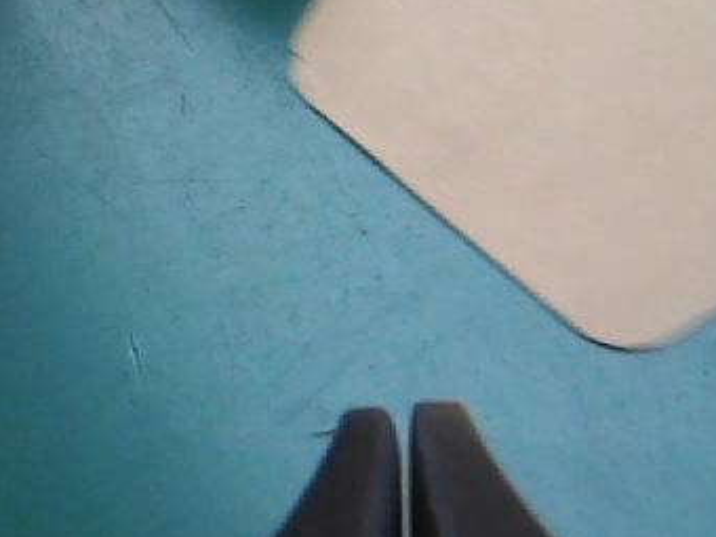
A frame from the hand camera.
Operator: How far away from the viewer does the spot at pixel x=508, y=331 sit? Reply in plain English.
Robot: The spot at pixel x=508, y=331 sits 248 millimetres from the camera.
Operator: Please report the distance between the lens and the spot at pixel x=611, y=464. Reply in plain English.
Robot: The photo places the spot at pixel x=611, y=464 at a depth of 236 millimetres.
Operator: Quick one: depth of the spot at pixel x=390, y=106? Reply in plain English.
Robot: The camera is separated from the spot at pixel x=390, y=106 by 270 millimetres.
